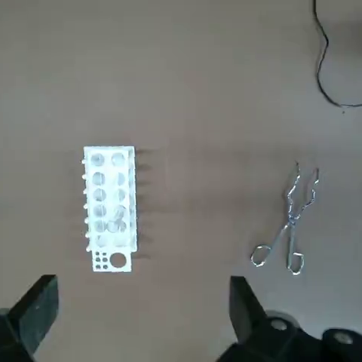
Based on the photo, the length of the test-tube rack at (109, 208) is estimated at 22.6cm.
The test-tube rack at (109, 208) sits 50.9cm from the camera.
